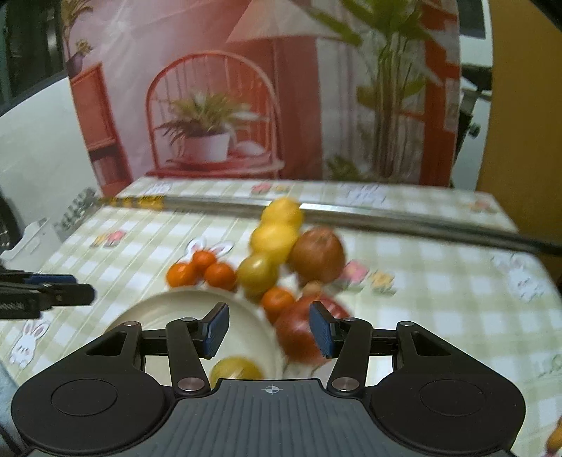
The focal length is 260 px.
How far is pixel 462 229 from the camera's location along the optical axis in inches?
12.47

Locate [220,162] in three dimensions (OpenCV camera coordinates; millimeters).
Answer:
(-148, -249, 757)

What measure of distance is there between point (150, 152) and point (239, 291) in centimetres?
68.5

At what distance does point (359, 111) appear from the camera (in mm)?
585

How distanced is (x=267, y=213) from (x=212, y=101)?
0.476 metres

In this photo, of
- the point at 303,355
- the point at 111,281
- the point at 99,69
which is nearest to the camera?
the point at 303,355

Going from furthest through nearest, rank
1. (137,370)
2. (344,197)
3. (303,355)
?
(344,197), (303,355), (137,370)

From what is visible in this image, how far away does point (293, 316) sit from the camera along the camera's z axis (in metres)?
0.208

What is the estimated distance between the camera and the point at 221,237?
1.320 feet

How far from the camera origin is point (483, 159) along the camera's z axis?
43.3 centimetres

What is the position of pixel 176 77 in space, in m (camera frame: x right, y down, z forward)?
(-0.263, -0.475, 0.598)

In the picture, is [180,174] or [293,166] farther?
[180,174]

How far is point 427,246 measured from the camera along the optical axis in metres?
0.330

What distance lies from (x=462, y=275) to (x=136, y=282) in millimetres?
451

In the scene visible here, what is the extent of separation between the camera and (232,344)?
0.246 metres

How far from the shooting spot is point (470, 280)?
268 mm

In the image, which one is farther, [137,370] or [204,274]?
[204,274]

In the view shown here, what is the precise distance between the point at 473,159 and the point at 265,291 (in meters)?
0.991

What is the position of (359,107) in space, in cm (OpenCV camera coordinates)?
(22.9, -35.4, 57.9)

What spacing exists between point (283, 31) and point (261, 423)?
71.5 centimetres

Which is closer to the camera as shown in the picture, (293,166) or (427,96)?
(427,96)

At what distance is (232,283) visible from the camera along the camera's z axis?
30.5 cm

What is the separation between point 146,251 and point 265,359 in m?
0.281
